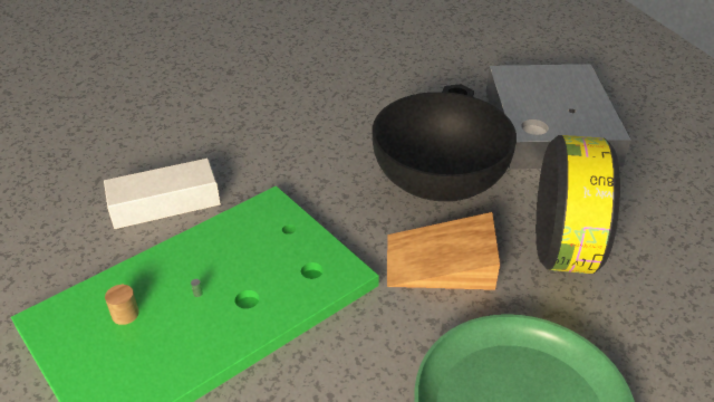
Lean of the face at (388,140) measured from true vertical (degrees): 31
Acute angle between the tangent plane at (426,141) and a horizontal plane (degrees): 41
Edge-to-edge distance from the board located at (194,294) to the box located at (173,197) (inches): 0.7
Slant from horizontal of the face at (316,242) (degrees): 0
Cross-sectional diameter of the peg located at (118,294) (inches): 0.6
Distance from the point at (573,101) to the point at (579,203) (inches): 7.3
